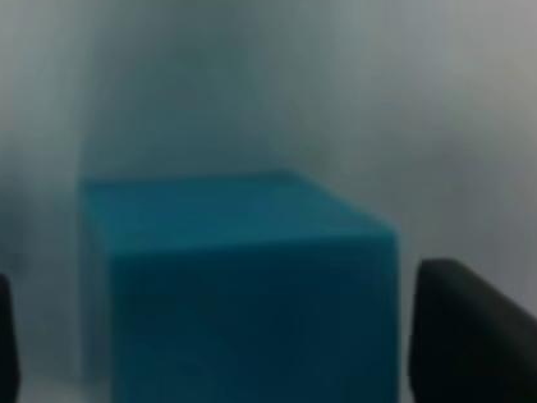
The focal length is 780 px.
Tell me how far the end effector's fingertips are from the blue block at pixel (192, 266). 1.6 centimetres from the fingertips.
